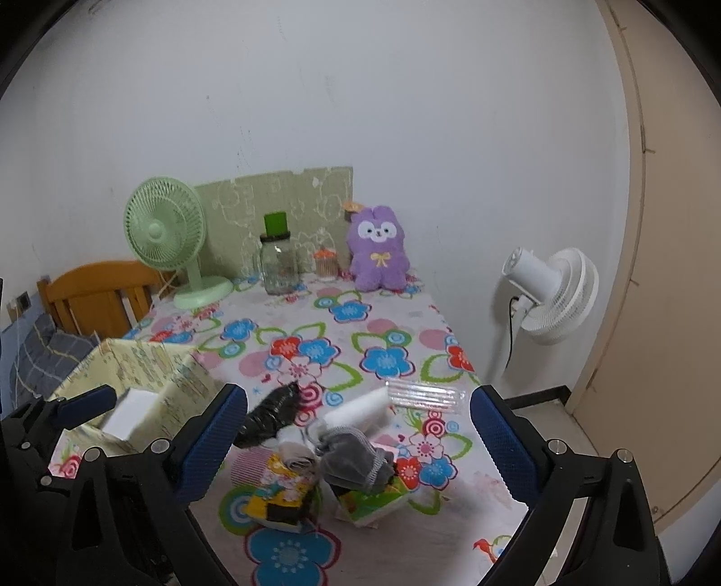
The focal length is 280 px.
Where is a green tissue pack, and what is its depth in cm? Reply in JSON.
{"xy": [374, 499], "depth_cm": 18.9}
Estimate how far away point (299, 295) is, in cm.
62.6
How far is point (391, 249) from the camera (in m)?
0.621
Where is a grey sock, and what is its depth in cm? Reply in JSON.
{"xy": [356, 464], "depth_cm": 18.1}
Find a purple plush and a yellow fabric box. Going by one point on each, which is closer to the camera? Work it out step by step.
Purple plush: at (379, 248), depth ≈ 61.5 cm
Yellow fabric box: at (148, 374), depth ≈ 29.7 cm
Compare the depths: 29.7 < 61.5
Closer: yellow fabric box
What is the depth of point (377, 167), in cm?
64.3
